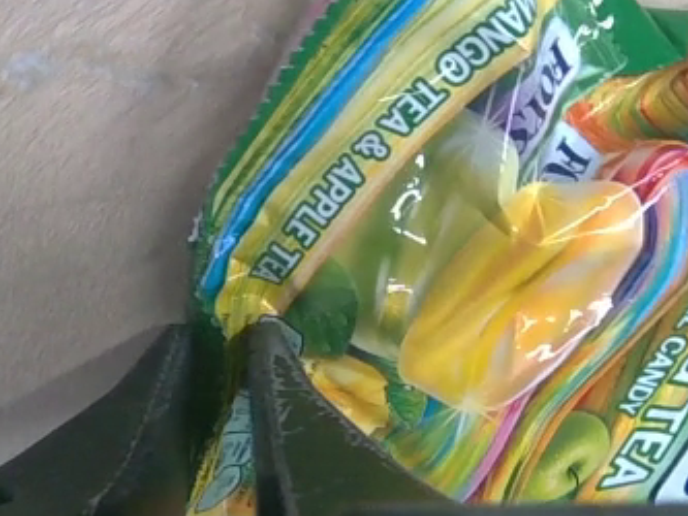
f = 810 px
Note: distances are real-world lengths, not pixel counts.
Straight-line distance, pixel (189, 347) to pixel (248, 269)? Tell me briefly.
They're about 16 mm apart.
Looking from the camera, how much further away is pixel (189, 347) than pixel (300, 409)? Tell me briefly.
I'd say 31 mm.
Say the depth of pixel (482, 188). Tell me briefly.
133 mm, roughly.
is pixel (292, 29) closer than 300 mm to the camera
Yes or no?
Yes
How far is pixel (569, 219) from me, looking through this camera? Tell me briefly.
About 136 mm.
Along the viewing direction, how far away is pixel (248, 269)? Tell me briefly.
It's roughly 133 mm from the lens.
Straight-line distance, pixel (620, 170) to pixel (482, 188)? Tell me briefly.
That's roughly 26 mm.
